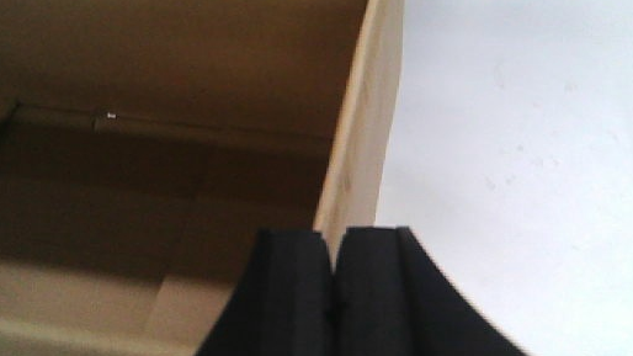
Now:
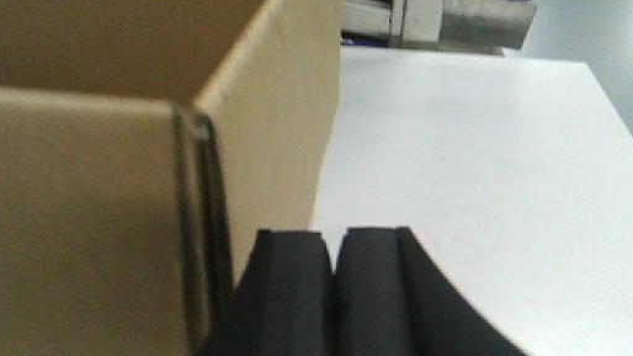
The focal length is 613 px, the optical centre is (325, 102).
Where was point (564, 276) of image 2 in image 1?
[615, 224]
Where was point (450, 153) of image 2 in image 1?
[513, 77]
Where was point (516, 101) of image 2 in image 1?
[589, 7]
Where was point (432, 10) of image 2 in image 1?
out of view
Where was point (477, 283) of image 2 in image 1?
[529, 231]
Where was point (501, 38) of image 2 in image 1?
out of view
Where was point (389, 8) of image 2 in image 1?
out of view
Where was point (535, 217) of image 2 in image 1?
[593, 155]
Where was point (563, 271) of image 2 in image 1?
[614, 218]
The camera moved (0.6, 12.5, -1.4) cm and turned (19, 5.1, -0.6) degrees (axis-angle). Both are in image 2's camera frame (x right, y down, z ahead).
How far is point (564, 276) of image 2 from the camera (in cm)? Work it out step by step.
Match in image 1: (615, 224)
Lens distortion: small
Corrected for the turn = (615, 224) rotated by (-19, -5.1, 0.6) degrees = (581, 453)
Disparity in y = 453 - 276 = 177 px
Pixels from centre = 453 - 102 = 351 px
Depth = (focal length * move down - pixels from centre * move ahead) / disparity = (613 * 12.5 - 351 * (-1.4)) / 177 = (7662.5 - (-491.4)) / 177 = 8153.9 / 177 = 46.1 cm
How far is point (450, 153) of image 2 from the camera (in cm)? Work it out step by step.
Match in image 1: (513, 77)
Lens distortion: small
Corrected for the turn = (513, 77) rotated by (-19, -5.1, 0.6) degrees = (460, 286)
Disparity in y = 286 - 153 = 133 px
Pixels from centre = 286 - 102 = 184 px
Depth = (focal length * move down - pixels from centre * move ahead) / disparity = (613 * 12.5 - 184 * (-1.4)) / 133 = (7662.5 - (-257.6)) / 133 = 7920.1 / 133 = 59.5 cm
